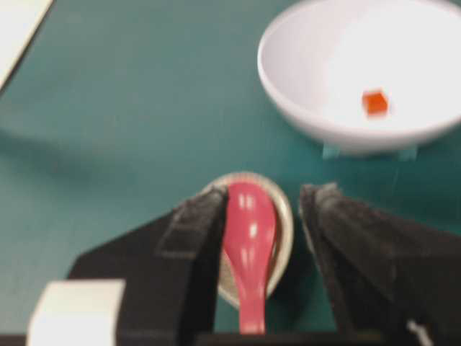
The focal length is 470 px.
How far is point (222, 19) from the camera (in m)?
0.469
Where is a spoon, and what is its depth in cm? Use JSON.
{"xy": [250, 223], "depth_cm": 28.0}
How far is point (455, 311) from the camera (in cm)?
7.1
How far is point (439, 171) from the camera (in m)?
0.322
